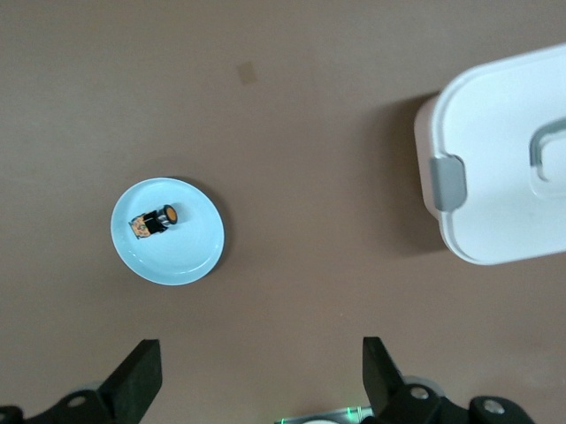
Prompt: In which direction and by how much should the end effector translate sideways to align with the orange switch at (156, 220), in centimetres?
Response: left by 19.4 cm

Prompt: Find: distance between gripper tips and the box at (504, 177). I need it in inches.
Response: approximately 14.5 in

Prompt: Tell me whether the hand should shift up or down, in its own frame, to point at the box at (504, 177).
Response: up

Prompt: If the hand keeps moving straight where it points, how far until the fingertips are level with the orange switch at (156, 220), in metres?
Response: approximately 0.380 m

